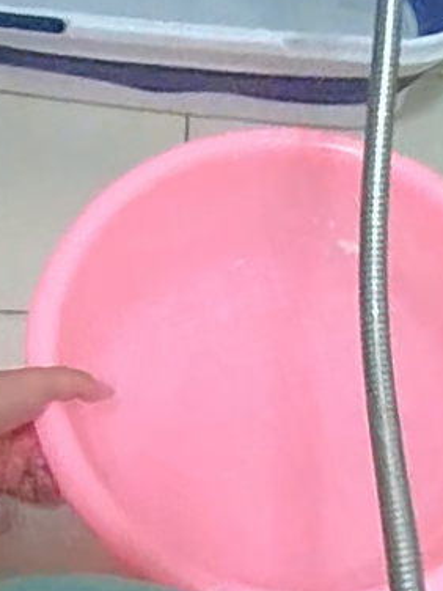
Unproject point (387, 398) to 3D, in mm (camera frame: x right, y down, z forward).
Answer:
(72, 45, 403)

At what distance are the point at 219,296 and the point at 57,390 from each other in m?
0.20

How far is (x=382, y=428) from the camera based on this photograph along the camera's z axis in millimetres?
398

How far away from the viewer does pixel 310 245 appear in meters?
0.73

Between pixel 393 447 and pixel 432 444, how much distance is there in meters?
0.25

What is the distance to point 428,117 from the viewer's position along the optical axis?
3.025 ft

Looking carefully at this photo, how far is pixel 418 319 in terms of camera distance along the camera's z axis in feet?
2.17

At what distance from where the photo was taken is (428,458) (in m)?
0.62

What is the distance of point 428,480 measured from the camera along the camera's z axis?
618 mm

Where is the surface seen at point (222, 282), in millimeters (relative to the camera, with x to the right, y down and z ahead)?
(0, -12, 745)

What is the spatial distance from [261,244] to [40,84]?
1.032 ft

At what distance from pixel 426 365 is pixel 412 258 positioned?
0.08 m

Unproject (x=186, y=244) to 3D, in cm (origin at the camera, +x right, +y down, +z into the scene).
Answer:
(-3.0, -4.3, 73.3)

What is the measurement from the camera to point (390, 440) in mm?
395

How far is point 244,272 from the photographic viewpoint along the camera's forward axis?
0.74m

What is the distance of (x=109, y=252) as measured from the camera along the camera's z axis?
0.73m
